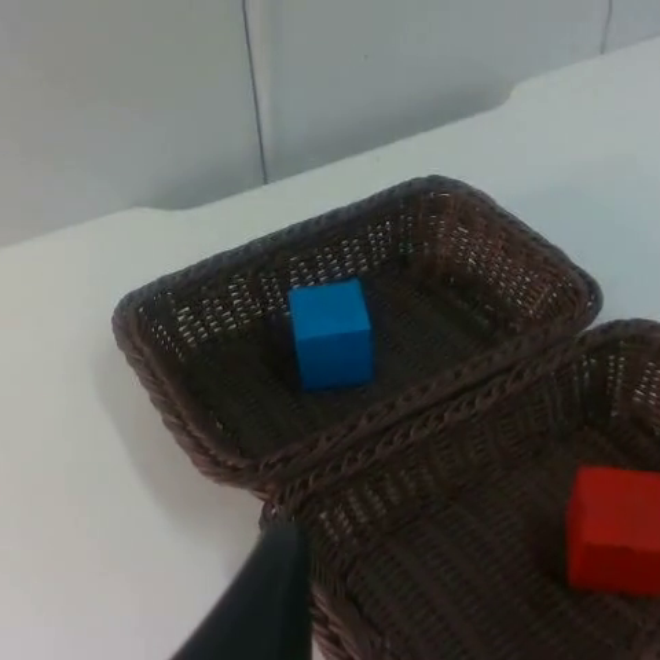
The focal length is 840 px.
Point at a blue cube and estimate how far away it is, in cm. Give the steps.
Pixel: (330, 315)
Opposite edges: (325, 285), (340, 387)
Size in the image = √((340 - 325)² + (387 - 285)²) = 103 px
Real size ≈ 7.0 cm
Depth = focal length × real size / size in the image = 840 × 7.0 / 103 = 57.1 cm
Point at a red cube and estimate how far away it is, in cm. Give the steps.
Pixel: (623, 525)
Opposite edges: (624, 470), (624, 591)
Size in the image = 591 - 470 = 121 px
Real size ≈ 6.6 cm
Depth = focal length × real size / size in the image = 840 × 6.6 / 121 = 45.8 cm
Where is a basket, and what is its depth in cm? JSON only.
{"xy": [468, 292], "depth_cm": 64.1}
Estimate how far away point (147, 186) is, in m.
0.76
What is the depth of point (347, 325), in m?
0.54
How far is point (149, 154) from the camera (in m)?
0.74
